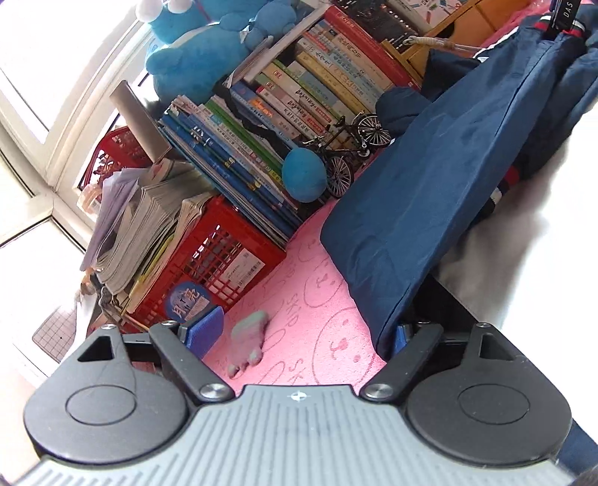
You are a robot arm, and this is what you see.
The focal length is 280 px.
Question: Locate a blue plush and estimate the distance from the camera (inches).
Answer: (305,174), 14.6 in

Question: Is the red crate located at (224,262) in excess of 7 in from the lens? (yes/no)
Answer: yes

